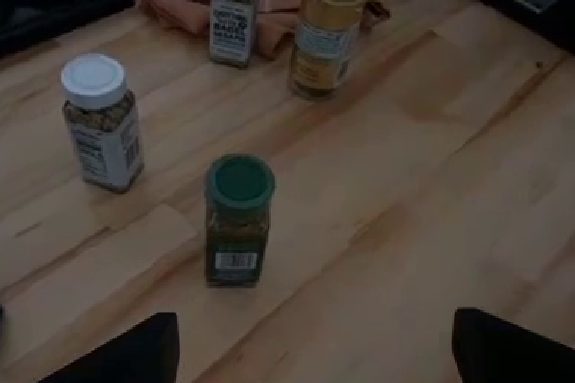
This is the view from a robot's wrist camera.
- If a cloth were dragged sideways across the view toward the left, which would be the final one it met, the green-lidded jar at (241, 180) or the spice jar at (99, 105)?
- The spice jar.
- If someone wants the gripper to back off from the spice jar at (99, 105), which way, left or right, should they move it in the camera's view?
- Right.
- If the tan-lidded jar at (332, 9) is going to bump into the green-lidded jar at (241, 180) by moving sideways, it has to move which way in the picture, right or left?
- Left.
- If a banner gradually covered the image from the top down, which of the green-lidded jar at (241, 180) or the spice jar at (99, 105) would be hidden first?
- The spice jar.
